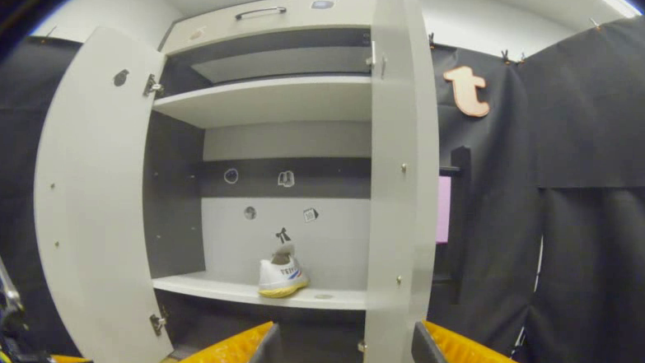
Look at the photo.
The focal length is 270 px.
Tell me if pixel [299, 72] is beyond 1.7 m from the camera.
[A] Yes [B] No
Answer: [B] No
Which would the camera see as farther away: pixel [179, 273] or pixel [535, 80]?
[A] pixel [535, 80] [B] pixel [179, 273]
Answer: [A] pixel [535, 80]
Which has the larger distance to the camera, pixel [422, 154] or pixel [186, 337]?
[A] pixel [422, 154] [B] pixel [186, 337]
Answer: [B] pixel [186, 337]
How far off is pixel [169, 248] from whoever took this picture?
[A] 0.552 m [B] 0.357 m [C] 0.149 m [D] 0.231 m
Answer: [A] 0.552 m
